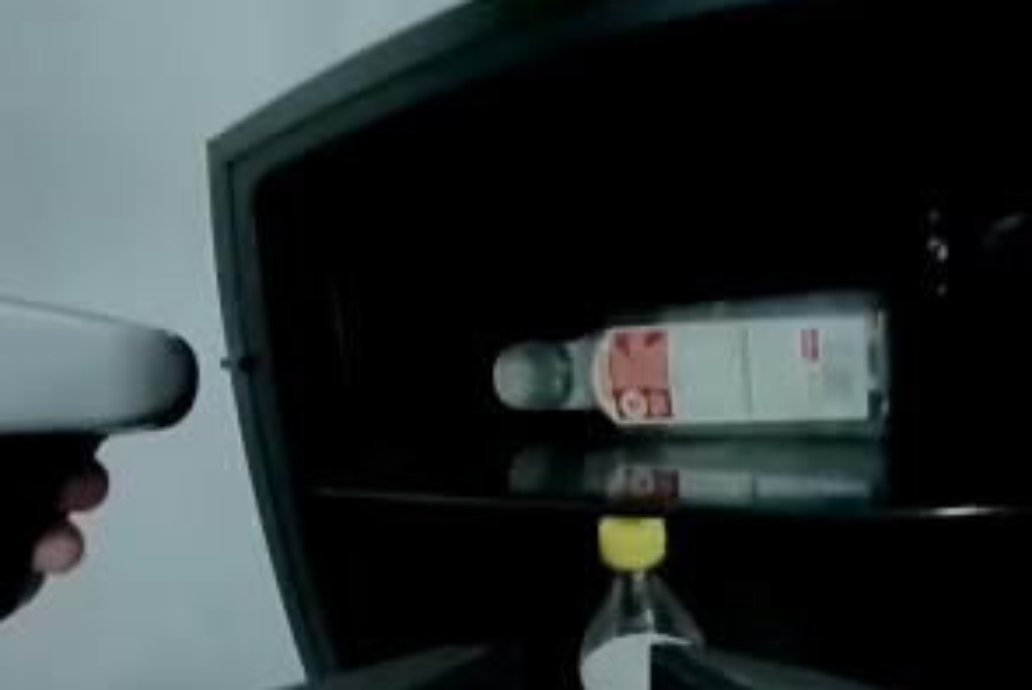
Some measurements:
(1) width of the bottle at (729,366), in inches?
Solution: approximately 2.0 inches
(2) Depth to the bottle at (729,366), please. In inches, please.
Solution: approximately 8.3 inches
